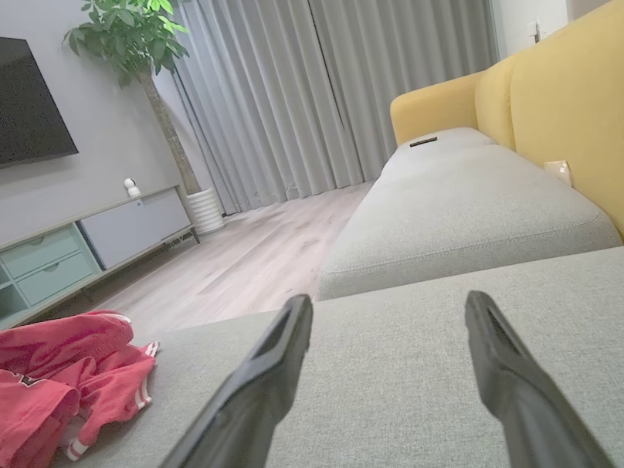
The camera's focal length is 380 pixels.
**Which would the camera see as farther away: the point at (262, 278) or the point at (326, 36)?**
the point at (326, 36)

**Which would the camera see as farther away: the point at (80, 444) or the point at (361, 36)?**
the point at (361, 36)

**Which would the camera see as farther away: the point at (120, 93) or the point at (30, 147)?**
the point at (120, 93)

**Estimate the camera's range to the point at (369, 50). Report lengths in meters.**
approximately 3.54 m

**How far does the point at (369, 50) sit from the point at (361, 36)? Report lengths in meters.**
approximately 0.13 m

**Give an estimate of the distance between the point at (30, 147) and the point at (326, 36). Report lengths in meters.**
approximately 2.41 m

